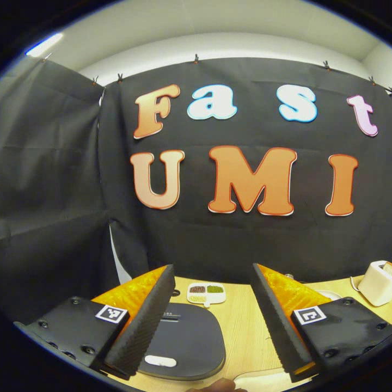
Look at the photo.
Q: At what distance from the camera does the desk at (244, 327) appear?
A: 40.2 cm
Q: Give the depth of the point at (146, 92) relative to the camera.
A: 81.7 cm
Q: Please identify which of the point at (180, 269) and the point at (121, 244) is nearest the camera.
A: the point at (180, 269)
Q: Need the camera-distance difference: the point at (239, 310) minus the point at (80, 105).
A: -24.2 cm
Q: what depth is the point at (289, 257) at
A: 65.4 cm
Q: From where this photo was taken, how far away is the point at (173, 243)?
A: 84.4 cm
